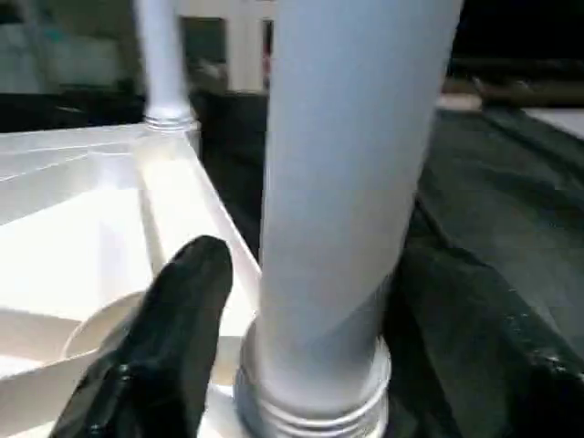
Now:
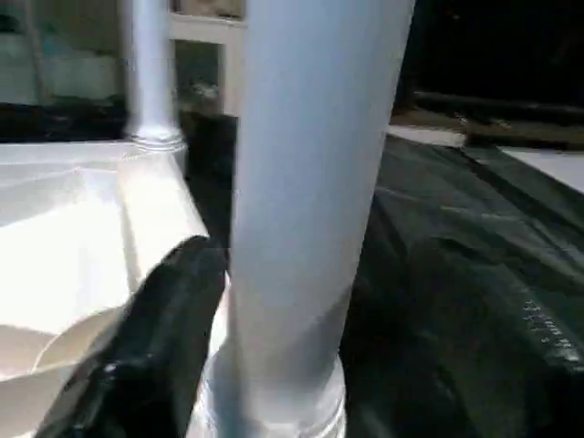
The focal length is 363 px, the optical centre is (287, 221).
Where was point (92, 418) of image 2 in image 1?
on the gripper
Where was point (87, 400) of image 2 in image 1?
on the gripper
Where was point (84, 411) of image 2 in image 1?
on the gripper
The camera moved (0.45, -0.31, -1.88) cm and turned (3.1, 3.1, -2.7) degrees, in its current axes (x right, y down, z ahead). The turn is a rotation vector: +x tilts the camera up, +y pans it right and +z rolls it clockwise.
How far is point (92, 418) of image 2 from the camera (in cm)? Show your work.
Match in image 1: it moves with the camera, so can't triangulate
Estimated depth ≈ 4.1 cm
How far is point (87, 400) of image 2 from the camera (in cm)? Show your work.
Match in image 1: it moves with the camera, so can't triangulate
Estimated depth ≈ 4.2 cm
